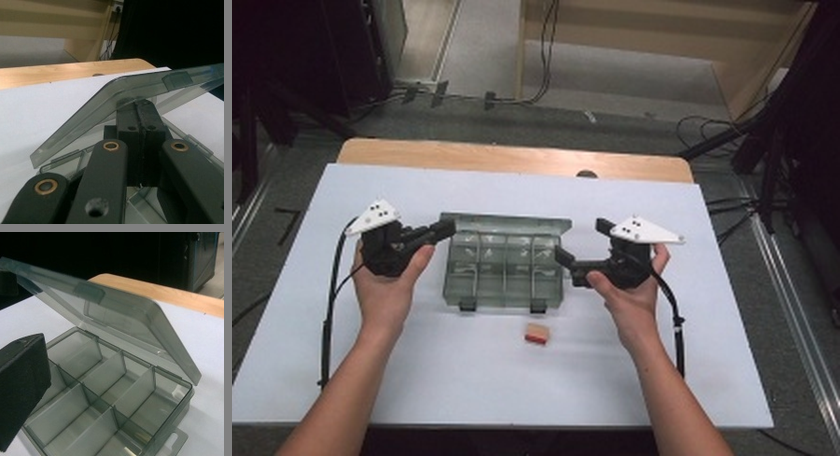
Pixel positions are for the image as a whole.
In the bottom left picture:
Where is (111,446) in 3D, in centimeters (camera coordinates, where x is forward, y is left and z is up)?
(20.0, 0.0, -10.0)

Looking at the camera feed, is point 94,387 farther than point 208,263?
No

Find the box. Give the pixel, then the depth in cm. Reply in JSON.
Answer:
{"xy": [110, 414], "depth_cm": 19.0}

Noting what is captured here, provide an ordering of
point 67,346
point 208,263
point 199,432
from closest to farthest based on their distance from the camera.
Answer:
point 199,432, point 67,346, point 208,263

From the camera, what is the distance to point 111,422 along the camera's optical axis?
19.7 cm

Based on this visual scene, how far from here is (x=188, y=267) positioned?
141.9 centimetres

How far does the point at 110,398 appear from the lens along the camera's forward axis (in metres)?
0.246

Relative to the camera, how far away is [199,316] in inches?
13.48

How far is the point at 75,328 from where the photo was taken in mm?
308

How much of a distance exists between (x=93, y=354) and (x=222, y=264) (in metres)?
2.568

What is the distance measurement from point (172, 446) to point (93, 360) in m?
0.164

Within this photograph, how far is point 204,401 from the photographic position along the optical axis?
0.710ft

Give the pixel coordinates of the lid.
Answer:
(100, 311)

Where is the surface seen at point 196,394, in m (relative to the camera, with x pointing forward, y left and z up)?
(0.225, -0.098, -0.059)

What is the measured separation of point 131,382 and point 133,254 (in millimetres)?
1171

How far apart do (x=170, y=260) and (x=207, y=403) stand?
136.9 cm

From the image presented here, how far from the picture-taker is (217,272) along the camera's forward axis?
6.911ft

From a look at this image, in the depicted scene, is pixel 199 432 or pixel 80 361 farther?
pixel 80 361

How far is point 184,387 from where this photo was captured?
0.629 ft
